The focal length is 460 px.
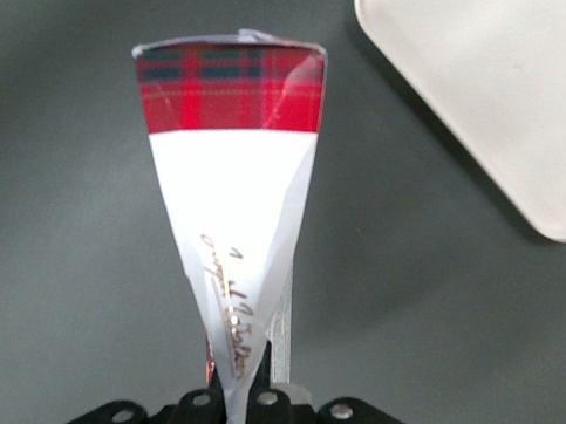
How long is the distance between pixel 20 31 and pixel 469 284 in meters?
0.378

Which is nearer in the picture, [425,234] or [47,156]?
[47,156]

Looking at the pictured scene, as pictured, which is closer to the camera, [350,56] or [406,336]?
[350,56]

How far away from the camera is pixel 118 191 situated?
1.085 ft

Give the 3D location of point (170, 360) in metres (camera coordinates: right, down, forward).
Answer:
(-0.091, 0.120, 0.364)

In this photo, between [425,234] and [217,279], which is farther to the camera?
[425,234]

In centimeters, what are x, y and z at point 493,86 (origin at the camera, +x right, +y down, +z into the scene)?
(15.2, -9.1, 32.9)

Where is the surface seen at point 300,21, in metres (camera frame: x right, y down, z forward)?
(0.012, -0.131, 0.312)

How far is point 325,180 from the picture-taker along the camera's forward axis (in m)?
0.339

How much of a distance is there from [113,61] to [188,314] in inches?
7.67

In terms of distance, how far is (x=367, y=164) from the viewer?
0.338 meters

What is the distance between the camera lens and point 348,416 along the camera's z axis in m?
0.106

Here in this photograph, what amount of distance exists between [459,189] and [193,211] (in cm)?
27.8

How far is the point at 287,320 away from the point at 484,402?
19.0 centimetres

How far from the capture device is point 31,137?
318 mm

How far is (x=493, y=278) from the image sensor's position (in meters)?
0.366

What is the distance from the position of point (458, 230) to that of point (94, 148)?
0.280 metres

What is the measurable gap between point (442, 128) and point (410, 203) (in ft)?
0.196

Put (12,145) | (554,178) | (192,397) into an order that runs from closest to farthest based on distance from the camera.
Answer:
(192,397) → (12,145) → (554,178)

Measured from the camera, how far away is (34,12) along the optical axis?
300mm

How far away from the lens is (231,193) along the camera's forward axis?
11.9 cm

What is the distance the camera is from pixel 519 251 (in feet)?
1.188

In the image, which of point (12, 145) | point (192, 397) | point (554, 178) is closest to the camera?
point (192, 397)
